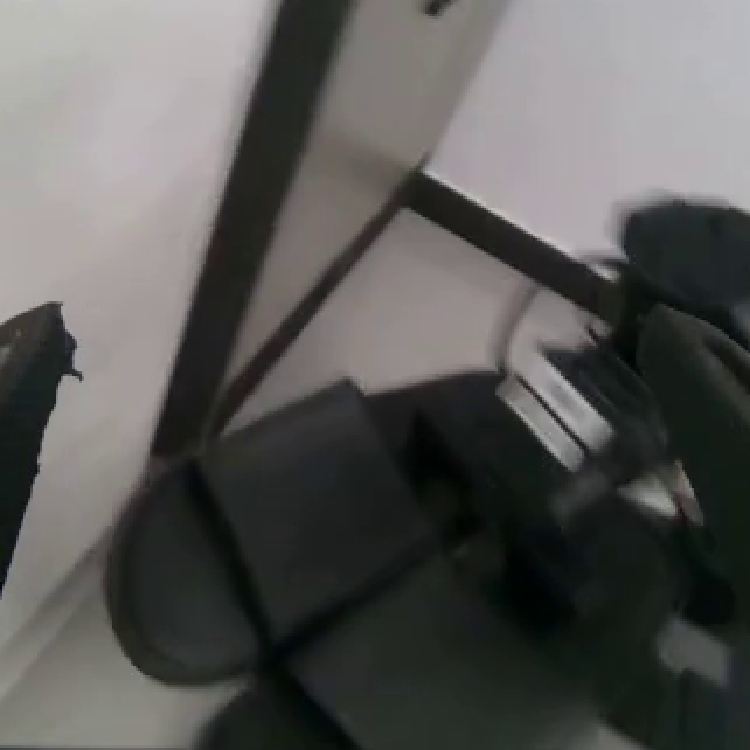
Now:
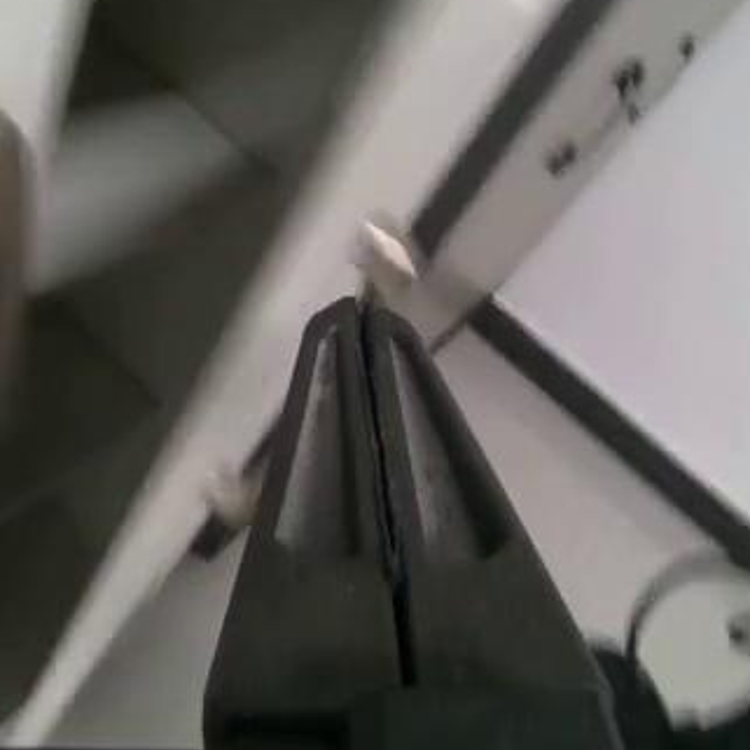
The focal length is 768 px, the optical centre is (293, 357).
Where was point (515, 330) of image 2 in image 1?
[445, 198]
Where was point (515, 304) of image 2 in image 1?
[444, 174]
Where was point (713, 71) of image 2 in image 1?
out of view
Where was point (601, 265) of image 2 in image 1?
[518, 116]
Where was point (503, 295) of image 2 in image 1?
[432, 168]
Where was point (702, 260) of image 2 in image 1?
[611, 89]
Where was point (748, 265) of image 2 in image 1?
[655, 83]
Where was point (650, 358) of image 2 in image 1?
[582, 197]
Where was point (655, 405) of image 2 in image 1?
[596, 242]
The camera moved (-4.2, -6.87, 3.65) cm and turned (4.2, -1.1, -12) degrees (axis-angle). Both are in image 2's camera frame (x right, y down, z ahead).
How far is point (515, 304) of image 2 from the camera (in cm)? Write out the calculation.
Match in image 1: (444, 174)
Lens distortion: small
Without the rotation = (444, 174) rotated by (-4.2, 1.1, 12) degrees = (486, 268)
Parallax in y = 268 - 304 = -36 px
Pixels from centre = 268 - 357 = -89 px
Depth = (focal length * move down - pixels from centre * move ahead) / parallax = (768 * (-6.87) - (-89) * 3.65) / (-36) = (-5276.16 - (-324.85)) / (-36) = -4951.31 / (-36) = 137.5 cm
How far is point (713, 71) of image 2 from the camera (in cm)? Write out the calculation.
Match in image 1: out of view, so can't triangulate
Depth by eye ~ 107.1 cm
